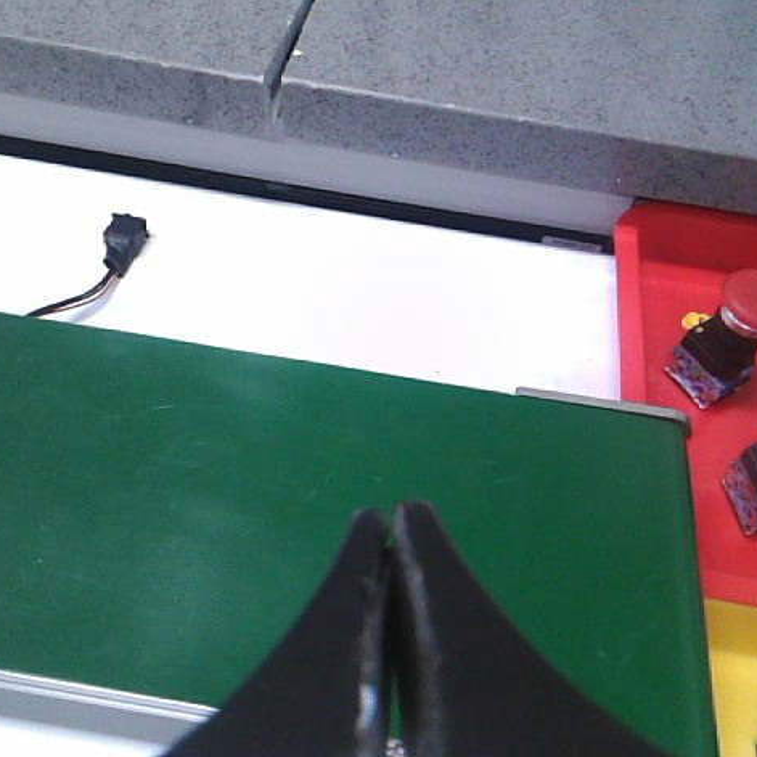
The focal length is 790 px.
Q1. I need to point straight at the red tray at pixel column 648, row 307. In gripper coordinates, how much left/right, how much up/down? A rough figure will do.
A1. Right by 15cm, down by 7cm.

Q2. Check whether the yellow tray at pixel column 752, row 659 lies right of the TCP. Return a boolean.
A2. True

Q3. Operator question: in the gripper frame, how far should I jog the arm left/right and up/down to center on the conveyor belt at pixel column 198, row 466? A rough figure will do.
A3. Left by 8cm, down by 8cm.

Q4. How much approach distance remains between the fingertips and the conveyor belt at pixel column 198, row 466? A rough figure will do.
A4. 18cm.

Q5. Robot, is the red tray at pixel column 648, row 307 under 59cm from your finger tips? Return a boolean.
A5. True

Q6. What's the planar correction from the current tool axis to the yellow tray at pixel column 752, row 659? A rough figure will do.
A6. Right by 16cm, down by 18cm.

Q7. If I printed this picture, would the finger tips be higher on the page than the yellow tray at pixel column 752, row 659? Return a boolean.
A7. True.

